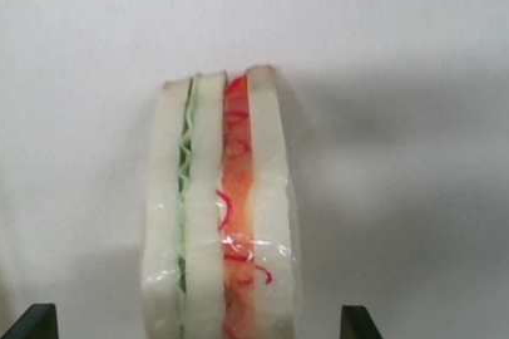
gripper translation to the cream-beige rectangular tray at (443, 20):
0.09 m right; 0.10 m up; 0.05 m forward.
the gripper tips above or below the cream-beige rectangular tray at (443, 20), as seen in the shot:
Below.
